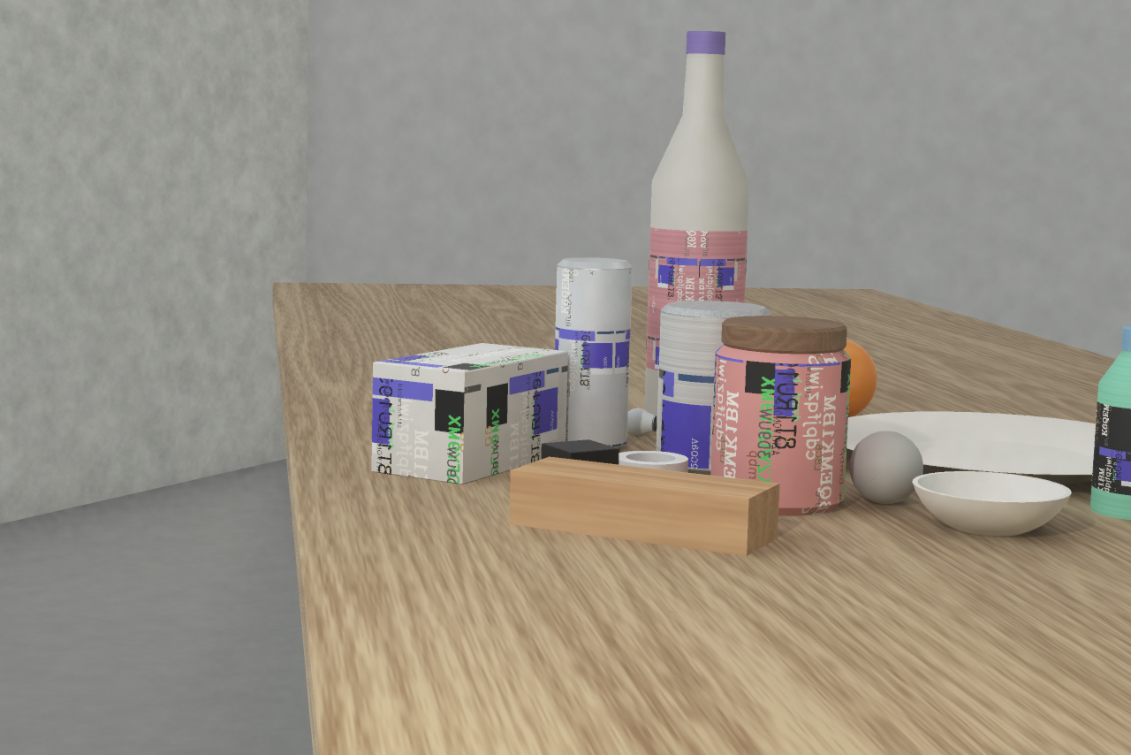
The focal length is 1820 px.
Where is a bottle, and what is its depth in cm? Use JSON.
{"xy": [696, 204], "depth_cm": 138.4}
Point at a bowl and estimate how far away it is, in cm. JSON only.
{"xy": [990, 512], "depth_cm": 102.6}
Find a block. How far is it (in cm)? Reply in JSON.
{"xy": [645, 505], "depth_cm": 100.7}
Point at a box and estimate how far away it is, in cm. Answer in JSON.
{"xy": [466, 411], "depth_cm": 115.0}
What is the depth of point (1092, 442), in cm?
132.1
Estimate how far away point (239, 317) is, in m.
4.770
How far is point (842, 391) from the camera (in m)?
1.090
